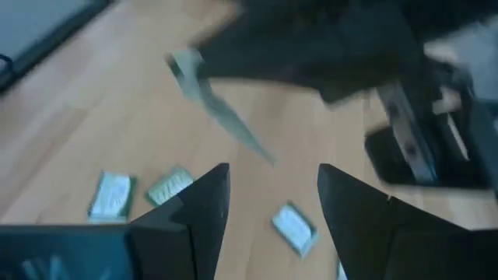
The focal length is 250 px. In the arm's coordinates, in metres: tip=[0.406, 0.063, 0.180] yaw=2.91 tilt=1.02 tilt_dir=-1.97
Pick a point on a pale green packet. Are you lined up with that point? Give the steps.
Pale green packet: at (177, 180)
Going straight down, the gripper lands at: (210, 266)
Error right in the picture ≈ -0.049 m
Error up in the picture ≈ 0.088 m
Picture right, in the arm's axes = (cos(yaw), sin(yaw)) = (cos(2.91), sin(2.91)) = (-0.973, 0.230)
Picture up, in the arm's axes = (-sin(yaw), cos(yaw)) = (-0.230, -0.973)
Move = error right · picture right + error up · picture up = -0.049 · (-0.973, 0.230) + 0.088 · (-0.230, -0.973) = (0.027, -0.097) m
Target = tip + move = (0.406, 0.063) + (0.027, -0.097) = (0.433, -0.034) m
Length of the move = √(0.027² + (-0.097)²) = 0.101 m
Lined up (within 0.02 m)? 0.101 ≥ 0.02, so no
